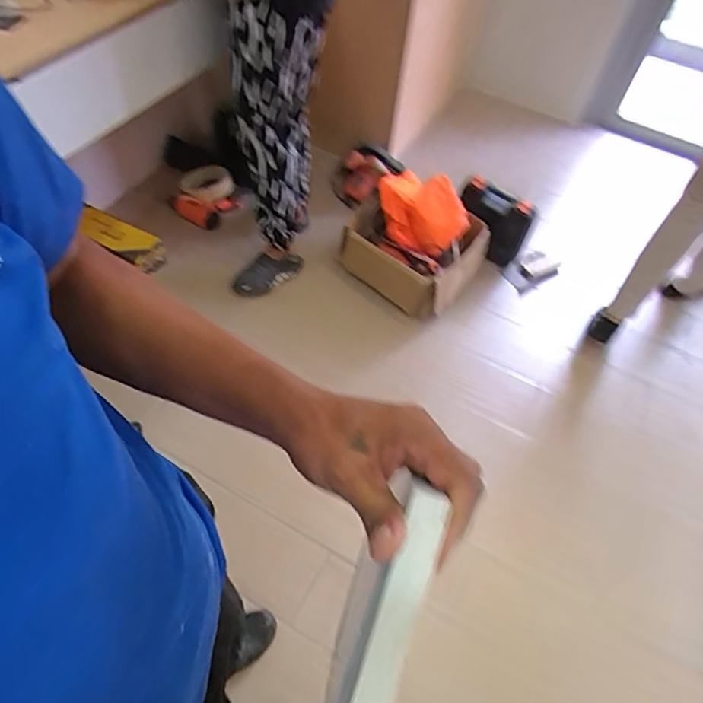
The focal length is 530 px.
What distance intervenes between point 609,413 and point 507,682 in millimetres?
806

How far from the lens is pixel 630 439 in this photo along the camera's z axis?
156.1 centimetres

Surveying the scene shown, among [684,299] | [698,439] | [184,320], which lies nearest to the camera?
[184,320]

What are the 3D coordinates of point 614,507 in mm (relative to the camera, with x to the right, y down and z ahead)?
(722, 427, 1458)

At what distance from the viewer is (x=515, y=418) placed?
5.410 ft

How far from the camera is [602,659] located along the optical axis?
127.1 centimetres

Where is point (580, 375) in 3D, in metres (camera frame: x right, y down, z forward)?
(0.720, 0.075, 1.672)

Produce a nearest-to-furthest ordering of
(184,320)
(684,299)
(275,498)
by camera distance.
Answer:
(184,320), (275,498), (684,299)

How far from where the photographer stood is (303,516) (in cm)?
138.7

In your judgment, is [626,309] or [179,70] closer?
[179,70]

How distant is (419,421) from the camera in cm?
31.9

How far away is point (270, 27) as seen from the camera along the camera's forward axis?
1269 millimetres

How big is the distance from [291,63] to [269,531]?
4.000 feet

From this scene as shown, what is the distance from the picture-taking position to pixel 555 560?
1399 mm

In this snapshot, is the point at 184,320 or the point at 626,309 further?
the point at 626,309

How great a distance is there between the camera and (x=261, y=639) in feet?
3.964

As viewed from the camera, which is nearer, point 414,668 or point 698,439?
point 414,668

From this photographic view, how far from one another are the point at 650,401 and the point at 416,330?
751mm

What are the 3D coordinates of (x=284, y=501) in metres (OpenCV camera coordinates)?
(-0.176, 0.395, 1.402)

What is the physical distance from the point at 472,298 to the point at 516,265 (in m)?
0.222

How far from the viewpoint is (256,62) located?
1328mm

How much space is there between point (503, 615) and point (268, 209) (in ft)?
4.304

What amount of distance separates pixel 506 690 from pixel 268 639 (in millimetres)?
565
